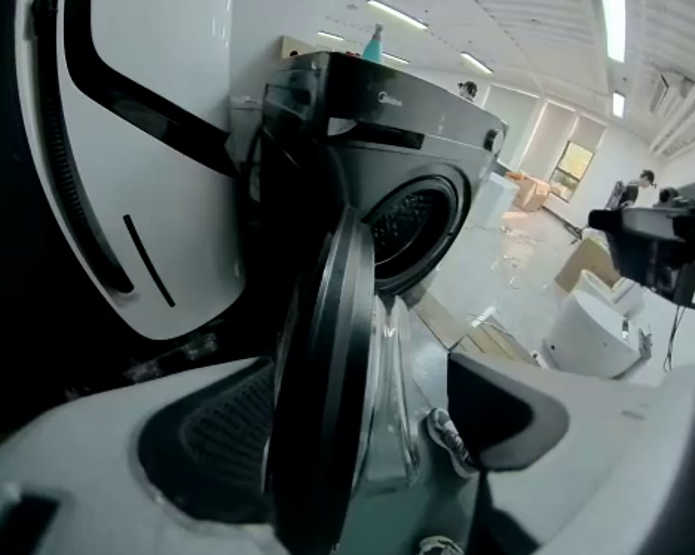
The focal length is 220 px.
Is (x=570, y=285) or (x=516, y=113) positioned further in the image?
(x=516, y=113)

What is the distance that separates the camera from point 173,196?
33.8 cm

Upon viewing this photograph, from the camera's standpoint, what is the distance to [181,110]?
266 millimetres

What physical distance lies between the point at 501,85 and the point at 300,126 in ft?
23.813

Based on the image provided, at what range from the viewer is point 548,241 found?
294.4 cm

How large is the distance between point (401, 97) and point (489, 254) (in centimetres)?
245.1

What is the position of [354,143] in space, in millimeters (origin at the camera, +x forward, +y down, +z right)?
(320, -215, 8)

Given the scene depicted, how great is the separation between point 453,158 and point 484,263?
2011 mm

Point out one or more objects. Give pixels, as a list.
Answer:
- door [320,393]

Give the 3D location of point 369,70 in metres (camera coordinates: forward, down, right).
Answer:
(0.243, -0.297, 0.026)

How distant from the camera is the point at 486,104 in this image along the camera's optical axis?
14.345 feet

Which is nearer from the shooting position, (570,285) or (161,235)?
(161,235)

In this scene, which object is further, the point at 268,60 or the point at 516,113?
the point at 516,113

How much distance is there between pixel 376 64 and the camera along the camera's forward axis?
0.786 feet

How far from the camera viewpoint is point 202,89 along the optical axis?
27.4 cm

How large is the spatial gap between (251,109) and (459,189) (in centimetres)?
107.8

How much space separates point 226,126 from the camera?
0.370 metres

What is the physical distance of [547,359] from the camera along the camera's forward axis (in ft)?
4.079
